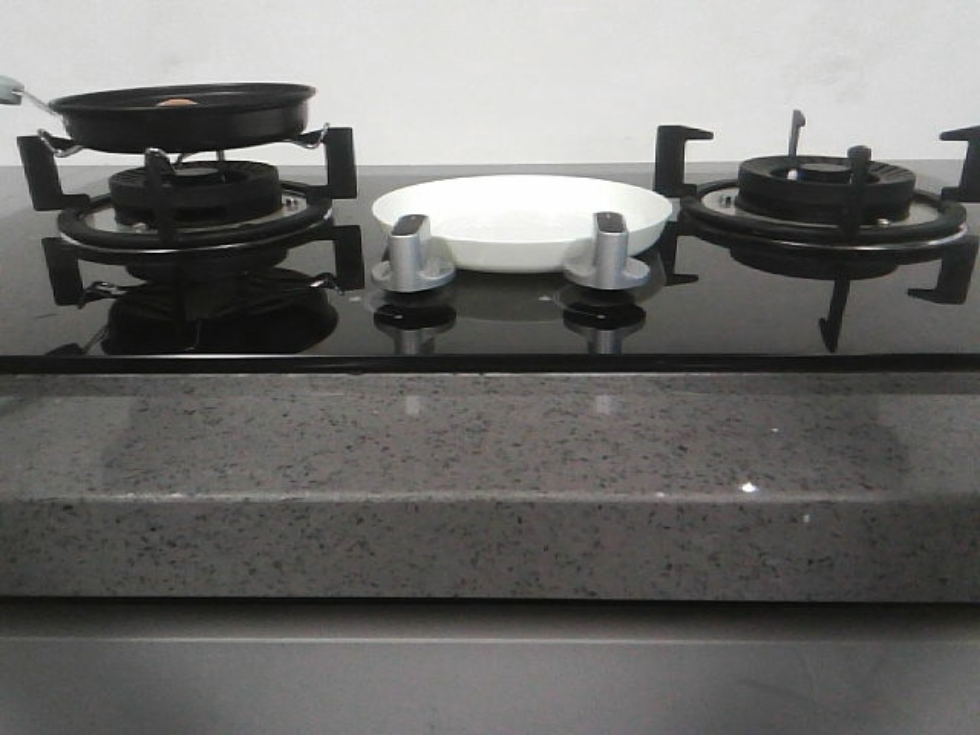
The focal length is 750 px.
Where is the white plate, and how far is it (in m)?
(529, 230), 0.272 m
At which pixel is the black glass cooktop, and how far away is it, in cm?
(354, 297), 83.7 cm
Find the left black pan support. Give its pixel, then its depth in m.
(307, 228), 0.492 m
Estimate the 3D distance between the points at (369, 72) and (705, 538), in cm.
65.4
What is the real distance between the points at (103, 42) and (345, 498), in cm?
72.4
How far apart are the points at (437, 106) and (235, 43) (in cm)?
20.9
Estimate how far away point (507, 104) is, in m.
0.76
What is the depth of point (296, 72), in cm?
75.9
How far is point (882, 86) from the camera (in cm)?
75.4
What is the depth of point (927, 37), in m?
0.74
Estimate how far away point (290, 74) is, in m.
0.76
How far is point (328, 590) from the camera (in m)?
0.24
